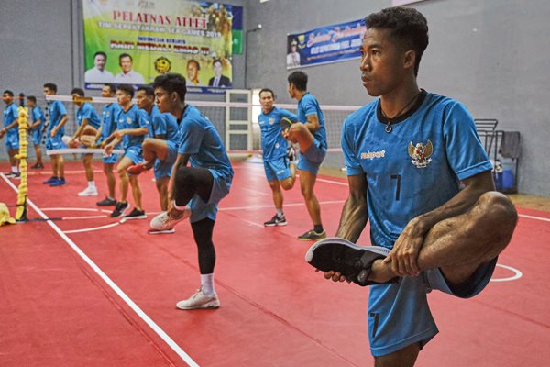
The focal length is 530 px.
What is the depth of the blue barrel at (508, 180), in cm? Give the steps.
Edge pixels: (508, 169), (508, 189)
Actual size ≈ 41.4 cm
Size in the image = 189 − 169 = 20 px
Depth = focal length × actual size ÷ size in the image = 530 × 41.4 ÷ 20 = 1097.1 cm
